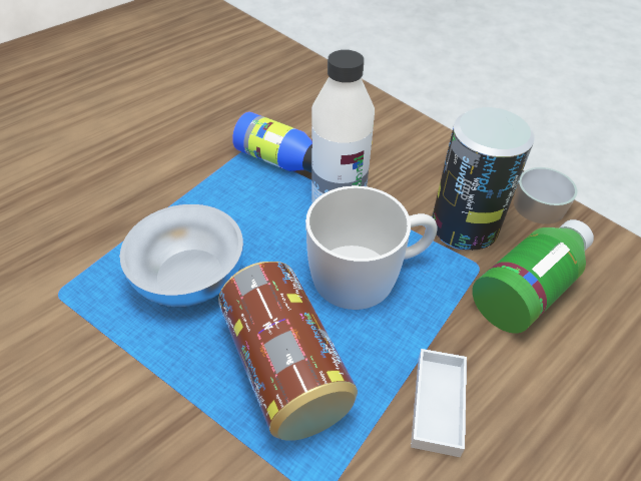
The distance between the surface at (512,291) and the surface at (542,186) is 19.7 cm.
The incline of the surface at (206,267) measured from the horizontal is 0 deg.
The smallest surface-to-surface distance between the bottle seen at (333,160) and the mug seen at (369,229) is 3.1 cm.
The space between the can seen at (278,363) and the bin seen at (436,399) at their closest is 4.5 cm.
